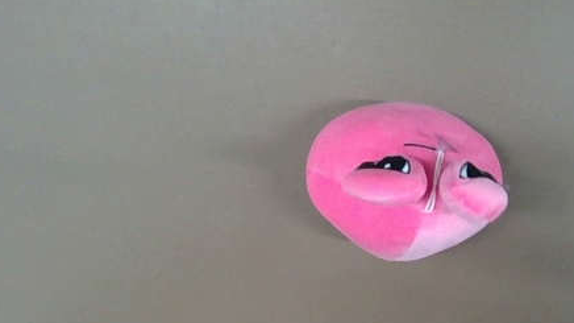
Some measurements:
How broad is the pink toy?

That'd be about 16.9 cm.

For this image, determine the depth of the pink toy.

The camera is 36.6 cm from the pink toy.

